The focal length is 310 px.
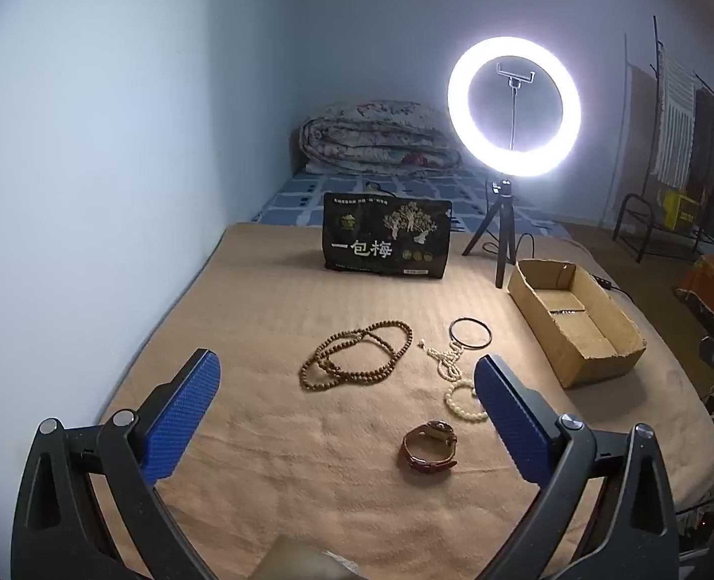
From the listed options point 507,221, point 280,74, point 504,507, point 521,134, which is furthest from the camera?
point 280,74

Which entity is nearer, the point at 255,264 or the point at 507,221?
the point at 507,221

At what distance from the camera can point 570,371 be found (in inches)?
13.15

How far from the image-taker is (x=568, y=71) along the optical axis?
344 mm

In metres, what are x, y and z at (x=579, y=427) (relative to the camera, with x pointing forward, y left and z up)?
(0.063, -0.062, -0.039)

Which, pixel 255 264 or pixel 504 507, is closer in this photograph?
pixel 504 507

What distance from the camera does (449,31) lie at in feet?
3.739

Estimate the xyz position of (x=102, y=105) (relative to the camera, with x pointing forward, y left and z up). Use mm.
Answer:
(239, 328, 232)

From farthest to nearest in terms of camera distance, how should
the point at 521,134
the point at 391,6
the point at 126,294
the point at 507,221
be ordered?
the point at 391,6, the point at 507,221, the point at 521,134, the point at 126,294

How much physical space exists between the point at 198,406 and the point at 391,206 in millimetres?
491

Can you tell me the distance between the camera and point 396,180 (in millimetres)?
1187

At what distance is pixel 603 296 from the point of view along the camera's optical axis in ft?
1.419

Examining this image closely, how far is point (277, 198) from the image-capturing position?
0.997 m

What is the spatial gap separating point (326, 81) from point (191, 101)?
44.88 inches

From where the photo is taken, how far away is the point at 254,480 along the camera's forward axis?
260 millimetres

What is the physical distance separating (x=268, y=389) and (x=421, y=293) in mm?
307

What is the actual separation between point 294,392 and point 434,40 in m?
1.702

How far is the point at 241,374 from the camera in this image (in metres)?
0.372

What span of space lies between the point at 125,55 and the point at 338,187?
0.886m

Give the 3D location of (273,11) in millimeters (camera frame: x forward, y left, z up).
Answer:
(696, 272, 938)

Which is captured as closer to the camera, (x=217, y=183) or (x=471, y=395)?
(x=471, y=395)

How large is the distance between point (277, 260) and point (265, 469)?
1.404ft

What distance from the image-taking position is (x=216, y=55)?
18.81 inches
